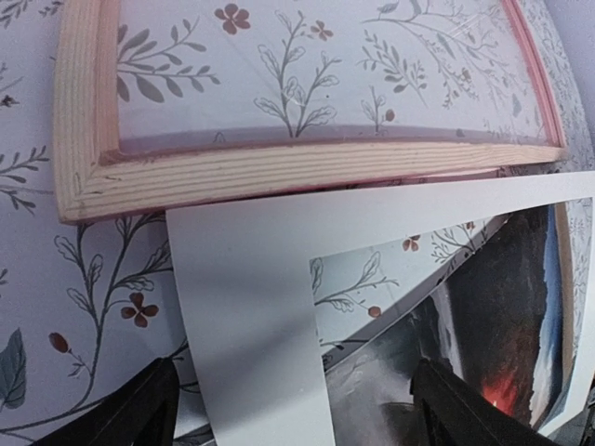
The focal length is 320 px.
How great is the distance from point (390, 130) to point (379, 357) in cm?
11.1

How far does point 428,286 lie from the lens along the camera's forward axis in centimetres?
15.8

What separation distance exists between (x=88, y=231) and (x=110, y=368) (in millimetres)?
48

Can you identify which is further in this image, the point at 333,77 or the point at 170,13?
the point at 333,77

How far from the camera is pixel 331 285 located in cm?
13.1

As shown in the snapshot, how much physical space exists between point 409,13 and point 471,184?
0.12 metres

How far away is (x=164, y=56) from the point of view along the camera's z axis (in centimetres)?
10.5

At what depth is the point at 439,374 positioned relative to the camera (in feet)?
0.25

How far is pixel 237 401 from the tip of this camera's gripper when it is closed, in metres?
0.03

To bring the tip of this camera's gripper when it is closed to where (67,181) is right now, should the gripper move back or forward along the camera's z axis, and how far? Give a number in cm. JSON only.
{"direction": "back", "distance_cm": 2.0}

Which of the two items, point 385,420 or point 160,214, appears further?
point 385,420

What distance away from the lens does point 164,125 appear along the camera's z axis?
105mm

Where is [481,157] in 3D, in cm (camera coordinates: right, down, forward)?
(10.8, -3.5, 15.9)

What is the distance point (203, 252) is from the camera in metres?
0.11

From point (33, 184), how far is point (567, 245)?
1.487 feet

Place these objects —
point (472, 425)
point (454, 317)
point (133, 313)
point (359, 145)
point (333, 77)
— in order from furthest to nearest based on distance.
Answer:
point (454, 317) → point (333, 77) → point (359, 145) → point (133, 313) → point (472, 425)

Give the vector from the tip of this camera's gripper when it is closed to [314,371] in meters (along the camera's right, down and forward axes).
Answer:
(0.008, 0.011, 0.027)

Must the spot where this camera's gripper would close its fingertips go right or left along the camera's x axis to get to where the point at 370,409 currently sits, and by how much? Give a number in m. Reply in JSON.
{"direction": "right", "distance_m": 0.036}

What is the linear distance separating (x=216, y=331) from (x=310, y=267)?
0.04 m

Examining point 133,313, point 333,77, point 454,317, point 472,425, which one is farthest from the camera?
point 454,317

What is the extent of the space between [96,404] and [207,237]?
0.252ft

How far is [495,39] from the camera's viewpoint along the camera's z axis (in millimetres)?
235

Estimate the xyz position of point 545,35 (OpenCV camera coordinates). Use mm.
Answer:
(428, -312, 359)

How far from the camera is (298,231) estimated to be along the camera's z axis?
12.4 centimetres

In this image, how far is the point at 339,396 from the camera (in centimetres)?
12.3

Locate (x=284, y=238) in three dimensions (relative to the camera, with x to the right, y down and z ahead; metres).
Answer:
(-0.004, 0.008, 0.121)

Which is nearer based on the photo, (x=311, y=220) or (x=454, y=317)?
(x=311, y=220)
